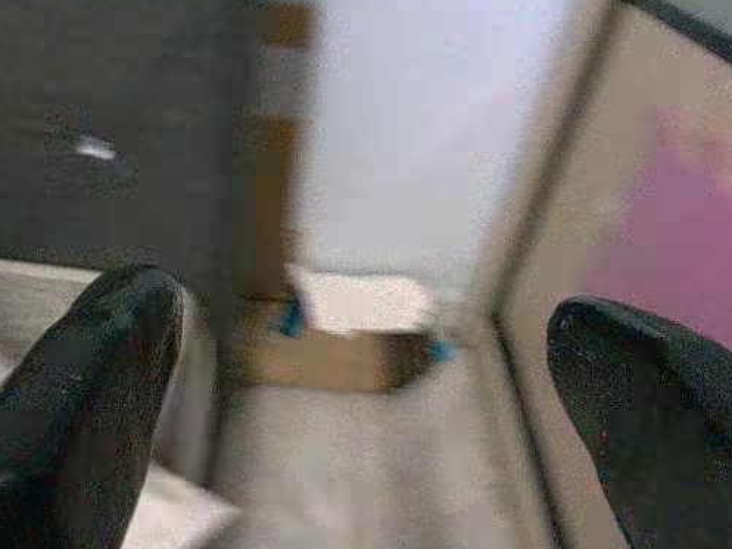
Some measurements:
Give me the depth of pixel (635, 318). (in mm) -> 87 millimetres from the camera.
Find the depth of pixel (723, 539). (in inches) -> About 2.6 inches.
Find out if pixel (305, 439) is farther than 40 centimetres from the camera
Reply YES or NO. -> YES
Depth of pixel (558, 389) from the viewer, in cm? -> The camera is 10.3 centimetres from pixel (558, 389).
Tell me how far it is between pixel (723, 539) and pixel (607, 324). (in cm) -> roughly 3.1 centimetres
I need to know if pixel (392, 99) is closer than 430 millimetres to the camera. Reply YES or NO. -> NO
